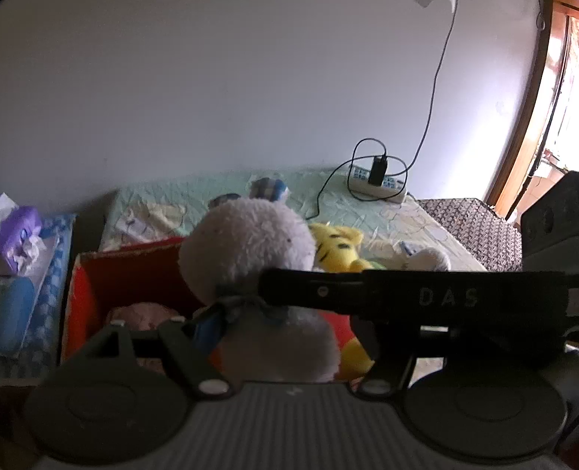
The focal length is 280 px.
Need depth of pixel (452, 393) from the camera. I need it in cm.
5.2 centimeters
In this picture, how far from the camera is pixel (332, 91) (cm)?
64.2 centimeters
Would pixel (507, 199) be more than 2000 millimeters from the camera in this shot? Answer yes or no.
no
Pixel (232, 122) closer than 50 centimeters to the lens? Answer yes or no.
no
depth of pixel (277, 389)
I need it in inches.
2.4 inches
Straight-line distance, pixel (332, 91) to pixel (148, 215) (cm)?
52.7 centimeters
